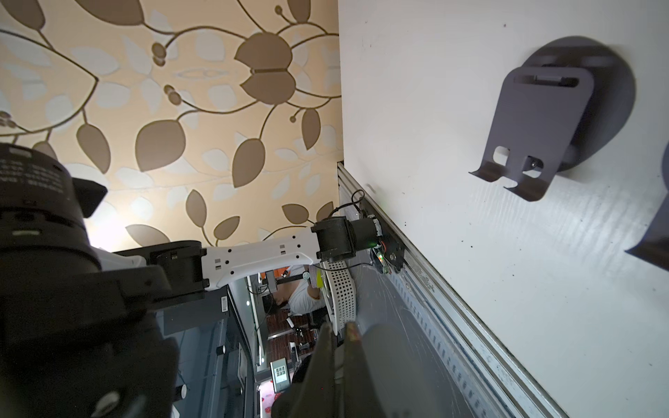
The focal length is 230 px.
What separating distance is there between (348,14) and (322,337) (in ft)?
1.907

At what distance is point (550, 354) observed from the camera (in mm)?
210

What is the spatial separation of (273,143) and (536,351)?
668mm

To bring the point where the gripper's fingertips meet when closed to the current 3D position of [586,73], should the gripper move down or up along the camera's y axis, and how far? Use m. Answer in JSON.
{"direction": "up", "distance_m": 0.124}

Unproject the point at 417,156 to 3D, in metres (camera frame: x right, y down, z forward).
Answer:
(0.115, -0.066, 0.347)

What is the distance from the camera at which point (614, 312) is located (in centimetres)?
16.2

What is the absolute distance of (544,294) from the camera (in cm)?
20.5

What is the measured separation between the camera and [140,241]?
70.5 cm

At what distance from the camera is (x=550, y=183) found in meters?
0.168

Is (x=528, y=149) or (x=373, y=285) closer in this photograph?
(x=528, y=149)

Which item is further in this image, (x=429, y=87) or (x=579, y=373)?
(x=429, y=87)

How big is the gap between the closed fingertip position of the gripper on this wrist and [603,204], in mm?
194

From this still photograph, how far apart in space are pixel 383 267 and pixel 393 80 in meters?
0.333

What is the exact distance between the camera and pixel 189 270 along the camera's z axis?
37.8 cm

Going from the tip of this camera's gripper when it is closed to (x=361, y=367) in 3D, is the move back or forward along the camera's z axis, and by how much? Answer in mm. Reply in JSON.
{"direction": "back", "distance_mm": 23}

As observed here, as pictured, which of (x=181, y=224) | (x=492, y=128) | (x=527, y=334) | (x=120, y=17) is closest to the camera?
(x=492, y=128)

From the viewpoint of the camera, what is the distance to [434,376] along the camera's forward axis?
1.311 ft

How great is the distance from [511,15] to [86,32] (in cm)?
74.8

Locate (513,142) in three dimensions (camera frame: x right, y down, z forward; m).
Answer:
(0.140, -0.046, 0.189)

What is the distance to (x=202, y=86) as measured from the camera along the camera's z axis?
0.577 meters

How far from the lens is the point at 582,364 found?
0.612ft

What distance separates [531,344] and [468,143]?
0.195 metres

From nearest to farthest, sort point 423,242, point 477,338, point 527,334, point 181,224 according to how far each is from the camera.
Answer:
point 527,334, point 477,338, point 423,242, point 181,224

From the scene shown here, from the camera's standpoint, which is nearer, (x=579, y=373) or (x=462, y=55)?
(x=579, y=373)

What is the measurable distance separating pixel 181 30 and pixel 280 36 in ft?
0.709

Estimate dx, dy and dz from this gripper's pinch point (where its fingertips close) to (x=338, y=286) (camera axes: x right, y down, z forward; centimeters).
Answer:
(-0.5, 20.5, 69.4)

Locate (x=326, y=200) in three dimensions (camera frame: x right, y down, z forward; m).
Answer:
(-0.045, -0.015, 0.822)
